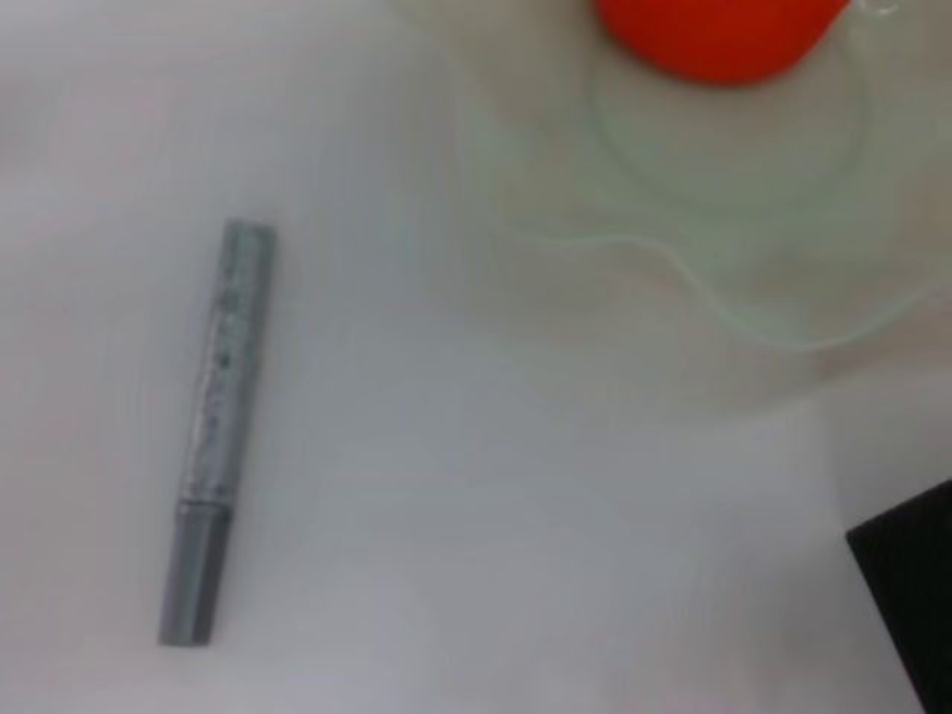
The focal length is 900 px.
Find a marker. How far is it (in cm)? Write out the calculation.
Location: (216, 429)
Opposite edges: (184, 646), (254, 222)
Apparent size = sqrt((254 - 184)^2 + (646 - 222)^2) = 430 px
Physical size: about 11.1 cm
Distance from the camera = focal length * physical size / apparent size = 900 * 11.1 / 430 = 23.2 cm
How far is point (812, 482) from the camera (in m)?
0.238
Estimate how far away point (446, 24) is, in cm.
28.3
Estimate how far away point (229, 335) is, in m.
0.232
